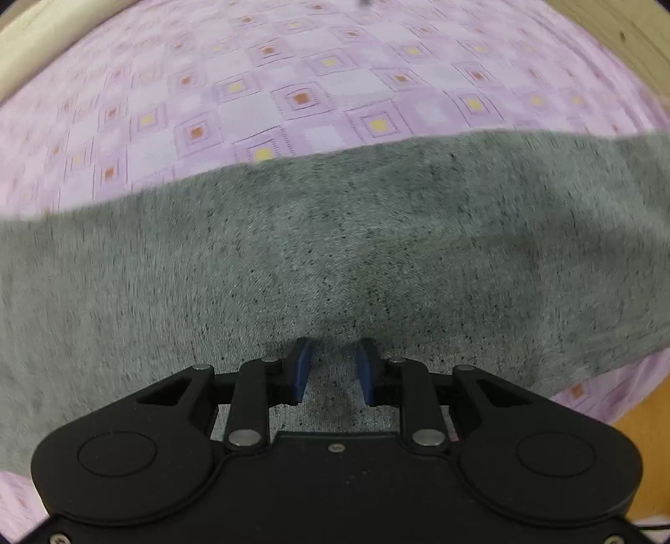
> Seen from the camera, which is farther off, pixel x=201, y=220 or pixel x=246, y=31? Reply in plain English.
Looks like pixel x=246, y=31.
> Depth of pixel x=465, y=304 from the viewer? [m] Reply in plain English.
0.136m or so.
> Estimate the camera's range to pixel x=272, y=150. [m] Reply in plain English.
Approximately 0.170m.
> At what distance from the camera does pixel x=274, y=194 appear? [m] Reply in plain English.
It's roughly 0.154m from the lens.
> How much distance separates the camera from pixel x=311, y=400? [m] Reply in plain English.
About 0.130m.
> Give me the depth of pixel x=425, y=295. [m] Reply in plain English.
Roughly 0.139m.
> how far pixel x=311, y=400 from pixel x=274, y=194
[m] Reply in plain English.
Around 0.102m, point to point.
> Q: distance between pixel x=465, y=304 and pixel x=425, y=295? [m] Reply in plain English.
Just about 0.020m.
